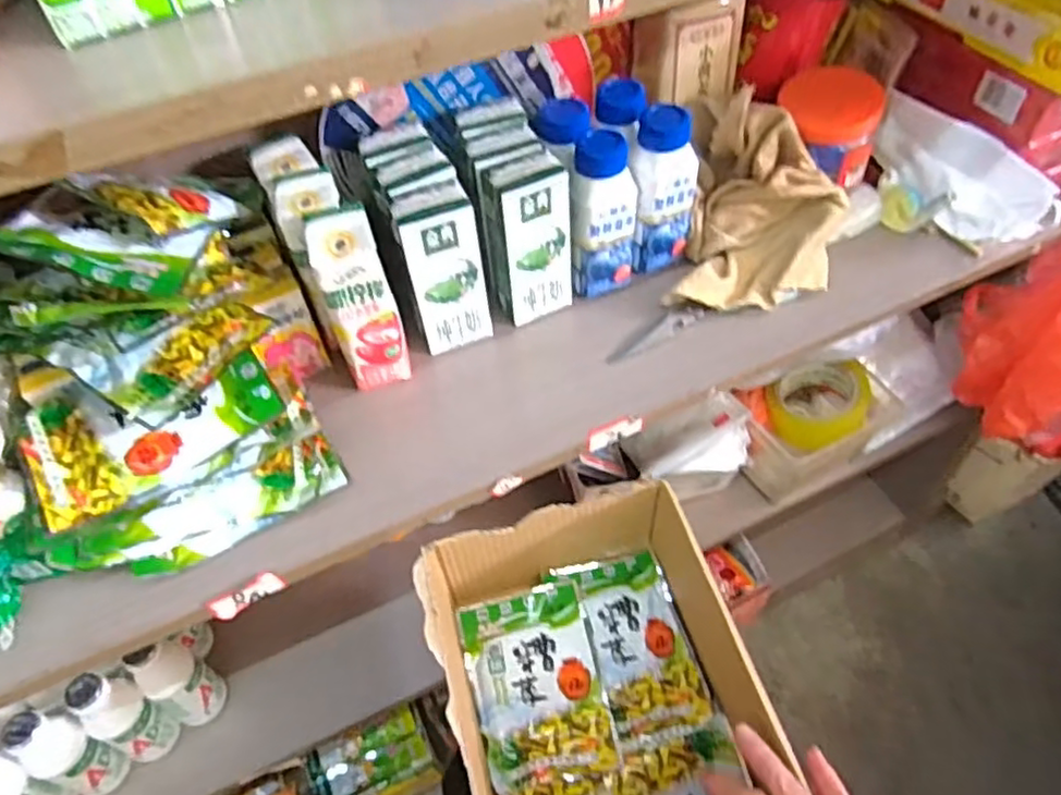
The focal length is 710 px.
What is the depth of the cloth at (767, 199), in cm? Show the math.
Endpoints: (749, 86), (749, 307)
Physical size ≈ 18.1 cm
Apparent size = 307 - 86 = 221 px
Depth = focal length × physical size / apparent size = 710 × 18.1 / 221 = 58.1 cm
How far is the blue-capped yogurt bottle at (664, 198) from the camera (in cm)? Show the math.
Endpoints: (661, 103), (669, 266)
Physical size ≈ 13.7 cm
Apparent size = √((669 - 661)² + (266 - 103)²) = 163 px
Depth = focal length × physical size / apparent size = 710 × 13.7 / 163 = 59.7 cm
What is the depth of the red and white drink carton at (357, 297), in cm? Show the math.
Endpoints: (327, 211), (387, 385)
Physical size ≈ 13.4 cm
Apparent size = √((387 - 327)² + (385 - 211)²) = 184 px
Depth = focal length × physical size / apparent size = 710 × 13.4 / 184 = 51.7 cm
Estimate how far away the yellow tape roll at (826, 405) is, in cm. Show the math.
Endpoints: (767, 422), (872, 390)
Physical size ≈ 12.1 cm
Apparent size = √((872 - 767)² + (422 - 390)²) = 110 px
Depth = focal length × physical size / apparent size = 710 × 12.1 / 110 = 78.1 cm
